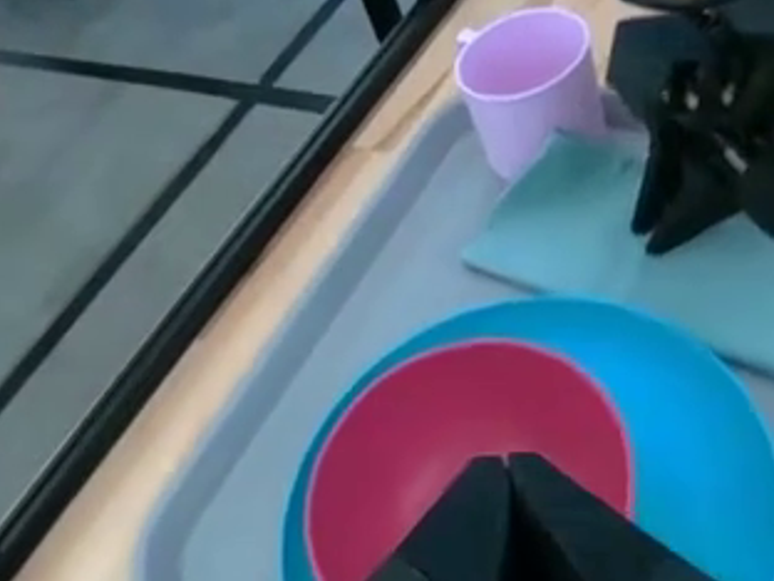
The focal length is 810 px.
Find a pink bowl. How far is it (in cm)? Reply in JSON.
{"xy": [484, 396], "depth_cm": 41.6}
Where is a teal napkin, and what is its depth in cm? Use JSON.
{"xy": [755, 291], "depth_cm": 45.4}
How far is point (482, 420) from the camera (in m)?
0.42
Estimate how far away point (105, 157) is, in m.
2.50
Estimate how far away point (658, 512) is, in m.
0.40
